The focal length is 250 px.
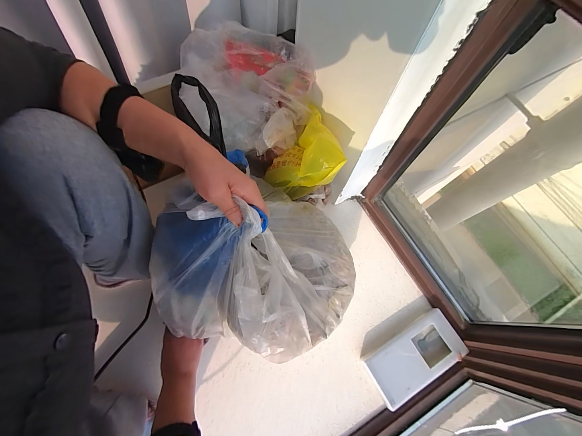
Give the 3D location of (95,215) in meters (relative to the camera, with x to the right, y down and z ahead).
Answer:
(-0.231, -0.003, 0.298)

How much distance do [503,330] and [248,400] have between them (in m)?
0.532

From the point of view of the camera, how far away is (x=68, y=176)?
269 millimetres

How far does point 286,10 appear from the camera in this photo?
1.831ft

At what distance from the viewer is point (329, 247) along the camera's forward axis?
1.460ft

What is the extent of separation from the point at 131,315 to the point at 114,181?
0.421 m

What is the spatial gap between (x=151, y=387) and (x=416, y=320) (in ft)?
1.990

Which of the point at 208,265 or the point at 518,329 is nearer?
the point at 208,265

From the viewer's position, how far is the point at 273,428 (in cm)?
52.6

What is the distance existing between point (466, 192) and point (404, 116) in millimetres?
471

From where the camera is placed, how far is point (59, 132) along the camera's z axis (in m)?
0.268

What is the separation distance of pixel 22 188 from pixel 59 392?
0.627ft

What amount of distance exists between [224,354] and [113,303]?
0.287m

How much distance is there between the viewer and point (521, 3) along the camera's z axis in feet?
0.846

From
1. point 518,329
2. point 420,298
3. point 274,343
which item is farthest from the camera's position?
point 420,298

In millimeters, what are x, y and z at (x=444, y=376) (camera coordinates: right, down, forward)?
(331, 343, 544)

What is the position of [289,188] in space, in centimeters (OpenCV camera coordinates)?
(-0.3, -6.6, 56.6)

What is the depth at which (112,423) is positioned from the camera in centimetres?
41.8

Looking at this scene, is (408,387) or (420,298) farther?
(420,298)

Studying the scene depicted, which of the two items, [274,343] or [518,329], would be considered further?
[518,329]

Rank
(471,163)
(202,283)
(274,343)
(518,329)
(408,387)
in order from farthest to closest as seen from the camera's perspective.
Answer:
1. (471,163)
2. (408,387)
3. (518,329)
4. (202,283)
5. (274,343)

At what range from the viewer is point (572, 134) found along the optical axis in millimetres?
495

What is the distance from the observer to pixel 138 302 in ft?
1.986
